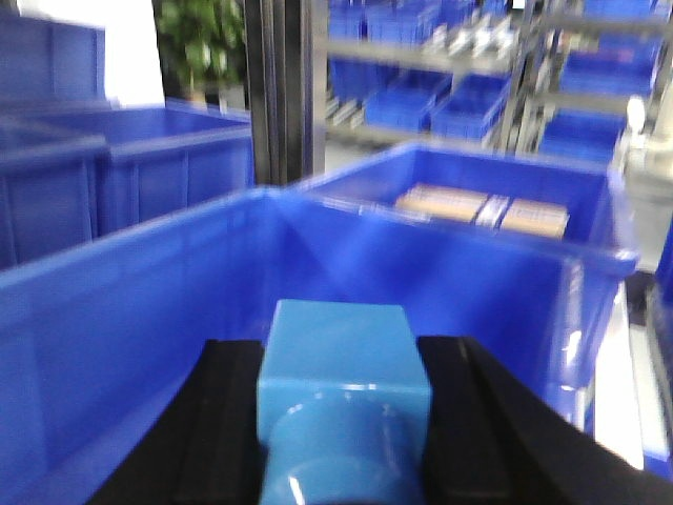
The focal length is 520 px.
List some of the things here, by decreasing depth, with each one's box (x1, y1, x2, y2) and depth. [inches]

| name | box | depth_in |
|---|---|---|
| blue plastic bin | [0, 9, 105, 114] | 38.3 |
| tan packaged item | [395, 184, 488, 222] | 33.4 |
| blue plastic bin | [294, 144, 638, 387] | 32.1 |
| tan packaged item | [501, 199, 568, 239] | 31.5 |
| blue plastic bin | [36, 104, 253, 235] | 26.5 |
| blue plastic bin | [0, 119, 105, 269] | 22.4 |
| blue plastic bin | [0, 190, 582, 504] | 14.7 |

